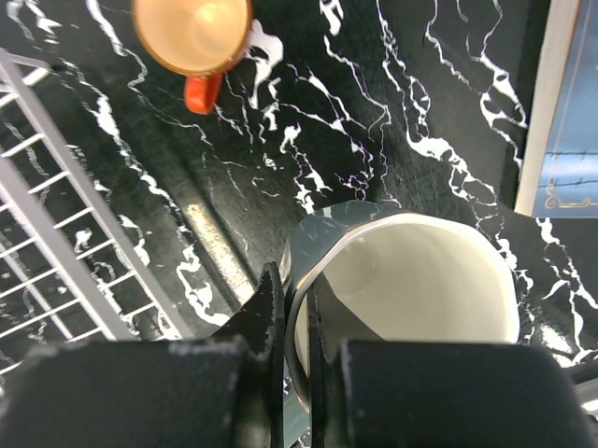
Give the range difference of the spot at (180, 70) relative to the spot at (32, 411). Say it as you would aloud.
seventeen centimetres
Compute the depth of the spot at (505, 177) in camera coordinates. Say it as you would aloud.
twenty-seven centimetres
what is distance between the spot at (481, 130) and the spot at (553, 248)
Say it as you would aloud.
eleven centimetres
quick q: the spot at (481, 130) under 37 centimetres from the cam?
yep
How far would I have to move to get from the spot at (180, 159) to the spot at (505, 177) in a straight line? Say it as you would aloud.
twenty-four centimetres
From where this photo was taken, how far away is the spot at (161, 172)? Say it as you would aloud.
twenty-eight centimetres
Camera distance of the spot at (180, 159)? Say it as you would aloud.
twenty-eight centimetres
